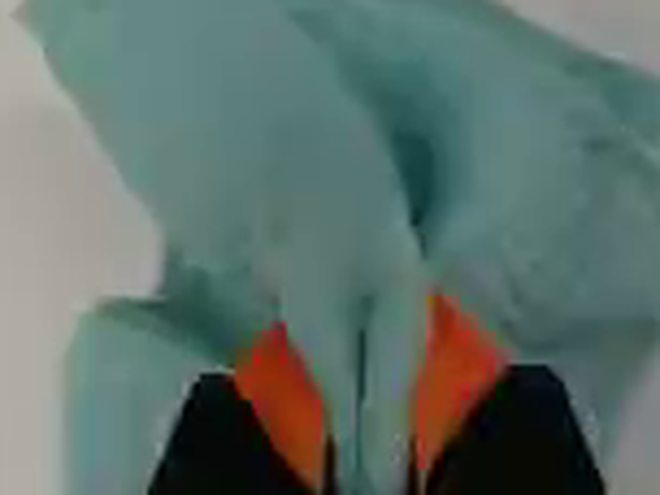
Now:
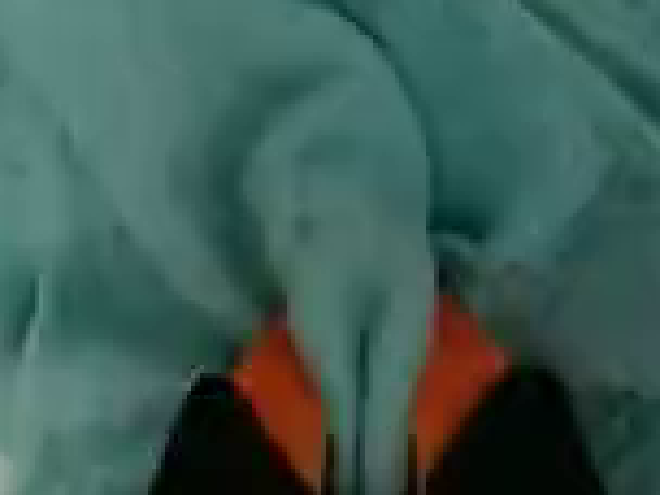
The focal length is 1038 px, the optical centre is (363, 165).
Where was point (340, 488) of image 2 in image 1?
moved
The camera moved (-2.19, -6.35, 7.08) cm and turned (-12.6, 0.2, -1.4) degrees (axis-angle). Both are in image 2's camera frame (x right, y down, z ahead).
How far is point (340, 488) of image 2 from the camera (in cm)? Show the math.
Same point in image 1: it moved, so can't triangulate
Depth ≈ 13.1 cm
